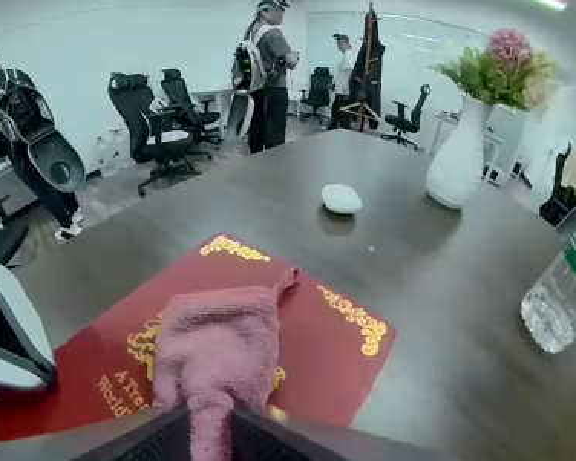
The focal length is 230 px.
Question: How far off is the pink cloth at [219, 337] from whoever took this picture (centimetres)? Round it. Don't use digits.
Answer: eleven centimetres

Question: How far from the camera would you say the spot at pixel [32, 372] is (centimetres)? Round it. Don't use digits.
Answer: six centimetres

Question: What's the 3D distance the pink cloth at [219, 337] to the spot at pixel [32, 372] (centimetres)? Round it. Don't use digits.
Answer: twelve centimetres

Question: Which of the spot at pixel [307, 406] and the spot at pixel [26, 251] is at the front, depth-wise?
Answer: the spot at pixel [307, 406]

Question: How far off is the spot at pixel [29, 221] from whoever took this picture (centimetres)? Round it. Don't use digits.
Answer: one hundred fifty-six centimetres

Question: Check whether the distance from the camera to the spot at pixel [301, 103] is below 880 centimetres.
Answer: yep

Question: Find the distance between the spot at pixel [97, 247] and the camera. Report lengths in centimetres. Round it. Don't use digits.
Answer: twenty-five centimetres

